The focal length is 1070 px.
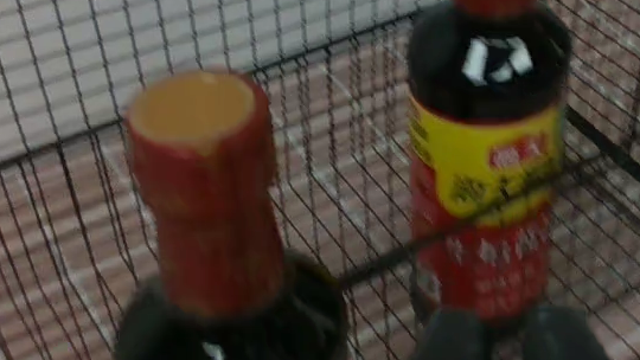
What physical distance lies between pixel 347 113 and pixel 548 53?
319 millimetres

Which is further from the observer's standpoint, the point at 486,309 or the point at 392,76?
the point at 392,76

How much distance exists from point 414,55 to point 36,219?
319 millimetres

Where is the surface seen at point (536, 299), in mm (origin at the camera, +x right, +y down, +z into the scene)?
(95, 53, 470)

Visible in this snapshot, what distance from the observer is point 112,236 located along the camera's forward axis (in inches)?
24.20

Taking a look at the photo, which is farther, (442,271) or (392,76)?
(392,76)

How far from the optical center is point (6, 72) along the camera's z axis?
590 millimetres

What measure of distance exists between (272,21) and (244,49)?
0.076 ft

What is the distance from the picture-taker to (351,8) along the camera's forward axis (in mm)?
668

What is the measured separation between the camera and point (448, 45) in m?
0.366

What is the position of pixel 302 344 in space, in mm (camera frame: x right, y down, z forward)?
(-4, 44, 292)

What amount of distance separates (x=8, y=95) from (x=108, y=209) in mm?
81

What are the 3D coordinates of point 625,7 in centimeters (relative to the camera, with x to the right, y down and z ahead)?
(22.0, -12.5, 75.0)

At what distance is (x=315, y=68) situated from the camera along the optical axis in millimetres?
707

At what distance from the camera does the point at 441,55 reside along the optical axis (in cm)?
36.8

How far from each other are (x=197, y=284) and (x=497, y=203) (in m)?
0.155

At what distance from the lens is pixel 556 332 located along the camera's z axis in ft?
0.346

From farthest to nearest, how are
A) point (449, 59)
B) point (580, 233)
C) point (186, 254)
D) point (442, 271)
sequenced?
1. point (580, 233)
2. point (442, 271)
3. point (449, 59)
4. point (186, 254)

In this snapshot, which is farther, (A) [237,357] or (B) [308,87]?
(B) [308,87]

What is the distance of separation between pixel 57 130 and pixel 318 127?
149mm

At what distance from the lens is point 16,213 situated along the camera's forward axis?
63.6 cm

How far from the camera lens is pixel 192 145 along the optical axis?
240 mm

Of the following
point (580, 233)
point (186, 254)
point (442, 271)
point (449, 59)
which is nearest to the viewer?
point (186, 254)
